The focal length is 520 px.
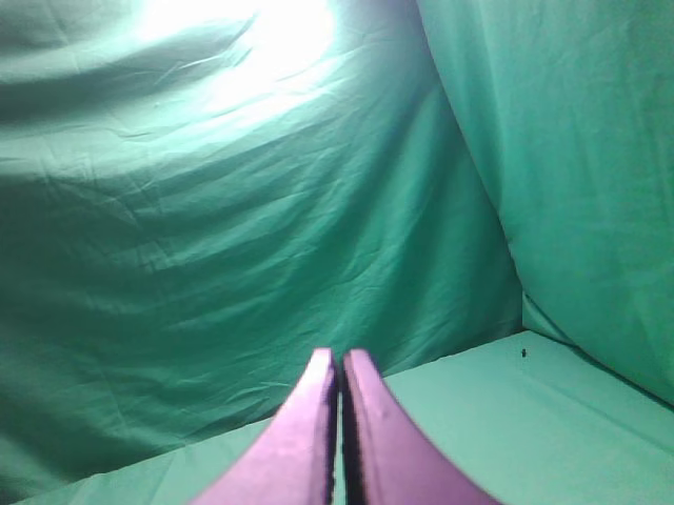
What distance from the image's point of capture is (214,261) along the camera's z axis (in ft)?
2.339

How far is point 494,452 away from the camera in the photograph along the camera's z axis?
0.497 meters

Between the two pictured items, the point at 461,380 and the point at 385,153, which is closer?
the point at 461,380

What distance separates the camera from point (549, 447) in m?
0.480

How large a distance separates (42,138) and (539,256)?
661mm

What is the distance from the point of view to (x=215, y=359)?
0.749 metres

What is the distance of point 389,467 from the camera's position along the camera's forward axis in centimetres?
7.1

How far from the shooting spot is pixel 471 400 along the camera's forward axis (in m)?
0.597

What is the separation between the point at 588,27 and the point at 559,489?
1.220 feet

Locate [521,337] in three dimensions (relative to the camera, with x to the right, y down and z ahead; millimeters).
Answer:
(248, 141, 708)

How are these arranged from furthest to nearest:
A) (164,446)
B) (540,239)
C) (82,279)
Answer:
(164,446), (82,279), (540,239)

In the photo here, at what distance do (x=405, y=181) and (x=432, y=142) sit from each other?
0.066 m

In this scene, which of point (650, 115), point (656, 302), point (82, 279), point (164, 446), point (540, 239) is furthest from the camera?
point (164, 446)

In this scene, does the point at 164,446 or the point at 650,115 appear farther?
the point at 164,446

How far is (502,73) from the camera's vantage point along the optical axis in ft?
1.845

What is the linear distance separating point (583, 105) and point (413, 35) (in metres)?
0.340

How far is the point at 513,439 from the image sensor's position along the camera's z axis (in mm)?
509

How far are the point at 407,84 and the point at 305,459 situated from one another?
2.299 ft

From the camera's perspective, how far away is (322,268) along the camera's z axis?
0.737m

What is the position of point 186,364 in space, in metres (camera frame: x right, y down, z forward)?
(-0.220, 0.188, 0.748)

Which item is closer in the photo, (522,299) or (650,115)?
(650,115)

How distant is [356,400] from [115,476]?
0.779m

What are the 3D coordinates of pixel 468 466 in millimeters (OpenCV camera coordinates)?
(121, 220, 492)
